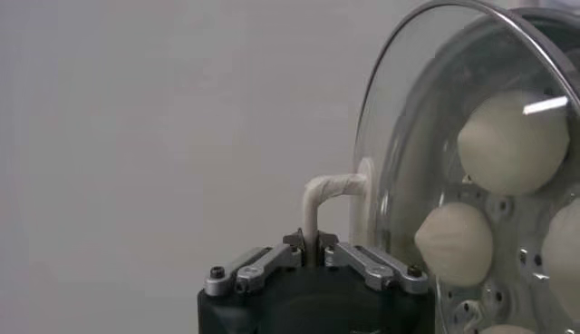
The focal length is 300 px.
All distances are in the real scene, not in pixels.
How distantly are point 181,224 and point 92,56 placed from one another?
347 millimetres

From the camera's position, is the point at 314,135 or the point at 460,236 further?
the point at 314,135

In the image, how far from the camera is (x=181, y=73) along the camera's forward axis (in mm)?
545

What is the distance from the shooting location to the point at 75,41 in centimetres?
54.1

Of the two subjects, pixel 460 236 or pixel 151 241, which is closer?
pixel 460 236

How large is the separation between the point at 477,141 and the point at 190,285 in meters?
0.487

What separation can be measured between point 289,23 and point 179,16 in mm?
206

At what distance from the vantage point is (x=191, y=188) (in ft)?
1.746

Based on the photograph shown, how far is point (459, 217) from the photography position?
0.883 ft

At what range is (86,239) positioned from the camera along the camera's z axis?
1.695 ft

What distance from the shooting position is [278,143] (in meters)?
0.545

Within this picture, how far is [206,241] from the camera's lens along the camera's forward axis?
52.8cm

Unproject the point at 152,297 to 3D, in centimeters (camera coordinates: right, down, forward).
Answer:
(-24.2, 22.5, 51.7)

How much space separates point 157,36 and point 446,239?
56.9 centimetres

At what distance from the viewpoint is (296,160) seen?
0.544 metres

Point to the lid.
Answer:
[408,136]

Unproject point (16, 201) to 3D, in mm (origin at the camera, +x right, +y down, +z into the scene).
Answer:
(-480, 57, 515)
